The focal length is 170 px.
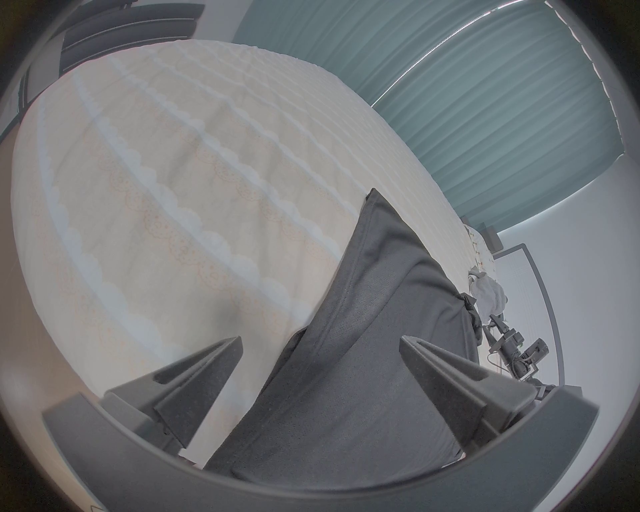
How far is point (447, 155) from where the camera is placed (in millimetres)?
1129

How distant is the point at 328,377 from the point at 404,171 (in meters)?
0.655

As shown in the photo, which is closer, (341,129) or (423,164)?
(341,129)

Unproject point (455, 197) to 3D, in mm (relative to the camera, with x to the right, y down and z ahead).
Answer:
(1301, -567, 1338)

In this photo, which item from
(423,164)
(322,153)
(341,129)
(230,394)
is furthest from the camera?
(423,164)

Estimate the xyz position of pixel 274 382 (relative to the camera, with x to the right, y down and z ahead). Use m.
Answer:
(-0.031, 0.087, 0.101)

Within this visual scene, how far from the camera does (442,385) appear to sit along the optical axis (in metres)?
0.052

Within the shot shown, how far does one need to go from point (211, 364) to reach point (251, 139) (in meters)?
0.222

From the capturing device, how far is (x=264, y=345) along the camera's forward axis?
4.44 inches

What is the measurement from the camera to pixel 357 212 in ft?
0.782

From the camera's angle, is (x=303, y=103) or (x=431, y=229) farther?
(x=431, y=229)

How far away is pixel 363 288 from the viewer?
177 mm

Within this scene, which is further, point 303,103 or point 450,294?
point 450,294

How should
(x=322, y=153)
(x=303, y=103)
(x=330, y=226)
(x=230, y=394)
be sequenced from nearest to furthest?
(x=230, y=394) < (x=330, y=226) < (x=322, y=153) < (x=303, y=103)

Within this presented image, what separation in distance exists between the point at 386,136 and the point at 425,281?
0.700 m

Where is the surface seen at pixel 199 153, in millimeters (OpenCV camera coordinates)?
(-116, -99, 130)

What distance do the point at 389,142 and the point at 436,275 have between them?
0.620m

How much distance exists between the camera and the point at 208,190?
0.416 ft

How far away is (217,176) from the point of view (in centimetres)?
13.5

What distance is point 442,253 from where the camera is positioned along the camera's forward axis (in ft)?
1.450

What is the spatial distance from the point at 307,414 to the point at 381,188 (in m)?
0.371

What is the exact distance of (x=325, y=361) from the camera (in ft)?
0.413

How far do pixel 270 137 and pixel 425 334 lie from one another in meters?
0.363
